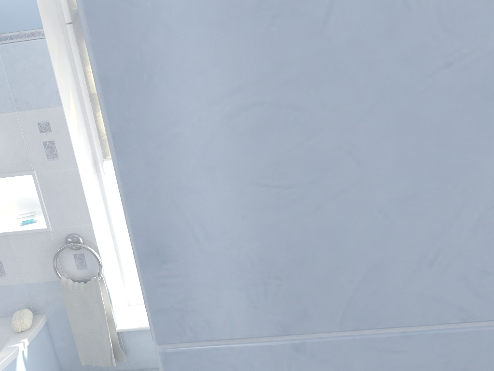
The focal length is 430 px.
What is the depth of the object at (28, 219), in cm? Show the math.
Endpoints: (17, 221), (36, 216)
Physical size ≈ 11.4 cm
Size in the image = sqrt((36 - 17)^2 + (221 - 216)^2) = 20 px
Depth = focal length * physical size / size in the image = 430 * 11.4 / 20 = 245.1 cm
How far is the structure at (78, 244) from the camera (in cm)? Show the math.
Endpoints: (52, 261), (101, 261)
Physical size ≈ 28.2 cm
Size in the image = 101 - 52 = 49 px
Depth = focal length * physical size / size in the image = 430 * 28.2 / 49 = 247.5 cm
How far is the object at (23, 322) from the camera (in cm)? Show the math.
Endpoints: (22, 309), (22, 331)
Physical size ≈ 13.0 cm
Size in the image = 331 - 309 = 22 px
Depth = focal length * physical size / size in the image = 430 * 13.0 / 22 = 254.1 cm
